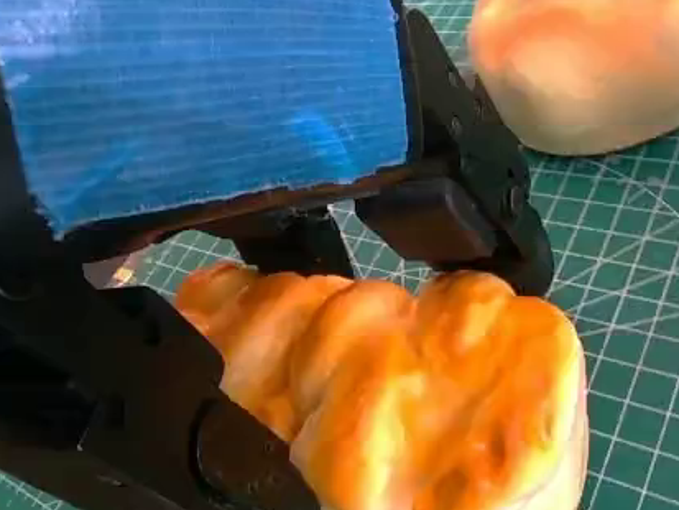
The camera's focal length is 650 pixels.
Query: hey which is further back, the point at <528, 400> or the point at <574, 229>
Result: point at <574, 229>
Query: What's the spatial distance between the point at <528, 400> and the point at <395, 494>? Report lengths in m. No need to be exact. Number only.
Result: 0.03
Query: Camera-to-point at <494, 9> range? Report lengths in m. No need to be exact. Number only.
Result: 0.19
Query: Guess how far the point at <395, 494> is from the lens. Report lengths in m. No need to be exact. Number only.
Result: 0.11
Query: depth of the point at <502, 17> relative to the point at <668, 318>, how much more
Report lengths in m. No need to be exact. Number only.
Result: 0.03
